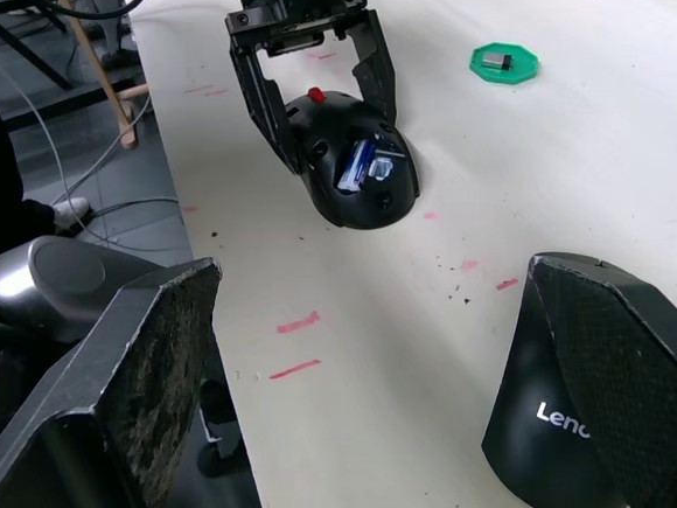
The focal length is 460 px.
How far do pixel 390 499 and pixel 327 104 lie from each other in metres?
0.201

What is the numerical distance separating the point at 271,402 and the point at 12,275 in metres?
0.286

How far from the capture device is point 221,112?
0.307 metres

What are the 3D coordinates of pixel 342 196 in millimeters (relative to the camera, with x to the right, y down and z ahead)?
(2, -30, 235)

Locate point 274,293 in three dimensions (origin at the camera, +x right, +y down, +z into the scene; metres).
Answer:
(-0.031, 0.019, 0.220)

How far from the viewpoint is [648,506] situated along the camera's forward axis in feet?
0.226

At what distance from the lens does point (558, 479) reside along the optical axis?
0.157 metres

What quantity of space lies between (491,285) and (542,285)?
0.123 m

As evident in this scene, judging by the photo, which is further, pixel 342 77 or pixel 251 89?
pixel 342 77

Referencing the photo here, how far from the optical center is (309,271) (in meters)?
0.227

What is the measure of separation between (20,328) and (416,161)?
325mm

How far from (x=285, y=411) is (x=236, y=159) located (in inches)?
6.29

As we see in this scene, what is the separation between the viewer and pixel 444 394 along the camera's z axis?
0.616 ft

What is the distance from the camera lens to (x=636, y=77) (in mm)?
300

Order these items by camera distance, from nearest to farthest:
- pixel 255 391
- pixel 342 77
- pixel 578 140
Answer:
pixel 255 391 < pixel 578 140 < pixel 342 77

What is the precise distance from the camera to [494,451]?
0.553 ft

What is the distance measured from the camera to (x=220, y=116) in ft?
1.000

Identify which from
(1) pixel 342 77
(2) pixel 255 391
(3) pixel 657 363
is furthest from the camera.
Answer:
(1) pixel 342 77

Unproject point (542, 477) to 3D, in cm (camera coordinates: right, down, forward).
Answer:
(7.1, 7.7, 15.8)

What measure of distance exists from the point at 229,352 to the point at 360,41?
191 mm

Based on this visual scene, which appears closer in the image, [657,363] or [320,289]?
[657,363]

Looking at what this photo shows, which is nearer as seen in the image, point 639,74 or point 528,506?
point 528,506

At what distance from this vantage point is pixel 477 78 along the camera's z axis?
310 mm
